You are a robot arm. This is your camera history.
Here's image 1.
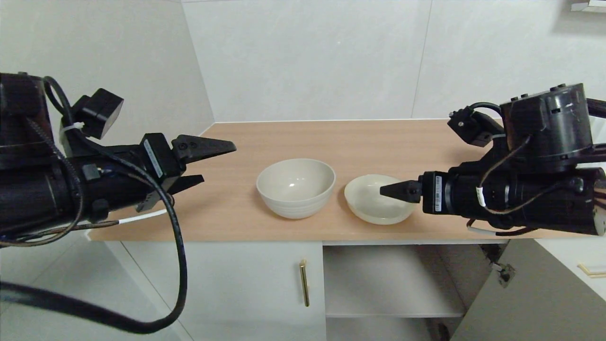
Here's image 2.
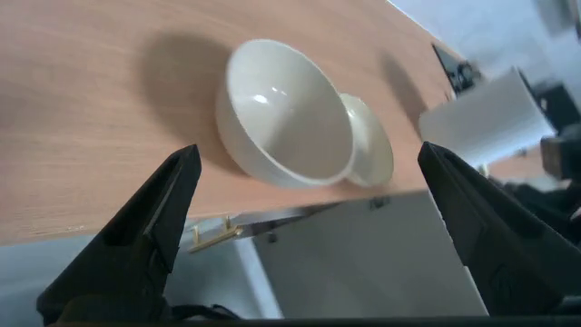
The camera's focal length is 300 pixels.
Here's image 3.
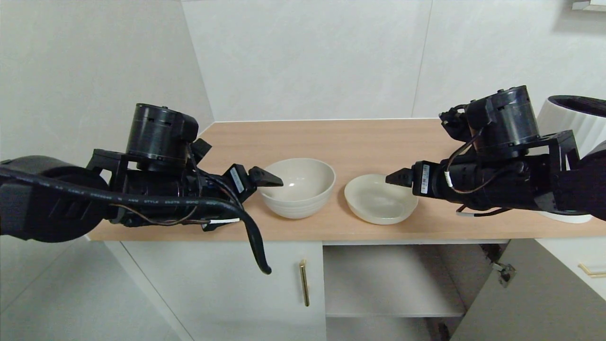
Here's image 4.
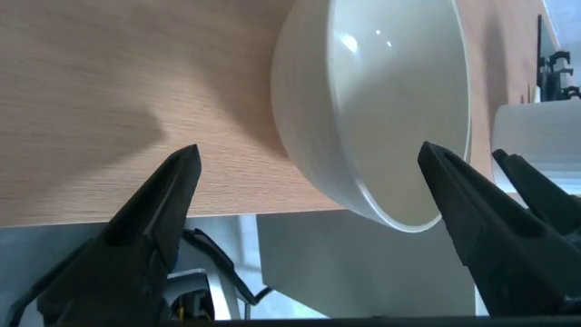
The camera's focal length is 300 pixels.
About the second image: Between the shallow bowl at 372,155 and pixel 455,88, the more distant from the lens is pixel 455,88.
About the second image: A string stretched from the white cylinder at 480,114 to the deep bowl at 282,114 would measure 40.5cm.
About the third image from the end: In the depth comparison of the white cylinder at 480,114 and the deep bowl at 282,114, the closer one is the deep bowl.
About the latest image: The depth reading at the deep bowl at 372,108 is 21.2cm.
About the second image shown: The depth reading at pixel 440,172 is 10.4cm.
